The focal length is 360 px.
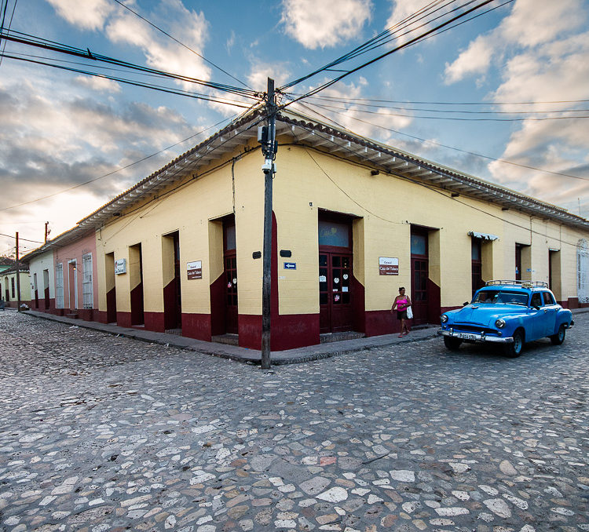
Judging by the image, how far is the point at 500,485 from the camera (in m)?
2.92

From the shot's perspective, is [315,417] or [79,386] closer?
[315,417]

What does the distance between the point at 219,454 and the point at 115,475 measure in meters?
0.92

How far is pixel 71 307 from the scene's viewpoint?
2331 centimetres

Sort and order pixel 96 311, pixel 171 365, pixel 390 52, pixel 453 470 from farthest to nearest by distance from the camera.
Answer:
pixel 96 311, pixel 171 365, pixel 390 52, pixel 453 470

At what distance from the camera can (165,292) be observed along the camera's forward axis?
13234 millimetres

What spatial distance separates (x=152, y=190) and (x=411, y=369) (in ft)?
36.2

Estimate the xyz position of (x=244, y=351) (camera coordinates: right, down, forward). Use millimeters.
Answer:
(-1216, 2097, 8828)

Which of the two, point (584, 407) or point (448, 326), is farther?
point (448, 326)

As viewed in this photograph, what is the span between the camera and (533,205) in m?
16.5

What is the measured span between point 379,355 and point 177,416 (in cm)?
527

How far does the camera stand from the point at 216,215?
1055 centimetres

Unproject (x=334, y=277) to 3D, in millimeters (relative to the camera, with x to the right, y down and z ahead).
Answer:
(1203, 339, 10766)

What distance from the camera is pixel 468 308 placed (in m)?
8.70

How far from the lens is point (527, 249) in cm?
1819

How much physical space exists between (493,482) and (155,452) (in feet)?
10.2

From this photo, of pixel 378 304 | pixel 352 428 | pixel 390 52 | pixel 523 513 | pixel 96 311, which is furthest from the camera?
pixel 96 311

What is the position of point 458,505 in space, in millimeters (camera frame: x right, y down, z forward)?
(1194, 1749, 2639)

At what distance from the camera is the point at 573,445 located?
11.9 feet

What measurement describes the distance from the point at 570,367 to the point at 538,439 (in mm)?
4195

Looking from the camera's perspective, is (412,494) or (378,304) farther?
(378,304)

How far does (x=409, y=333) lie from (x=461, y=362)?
4.01m

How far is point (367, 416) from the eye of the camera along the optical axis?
450 centimetres
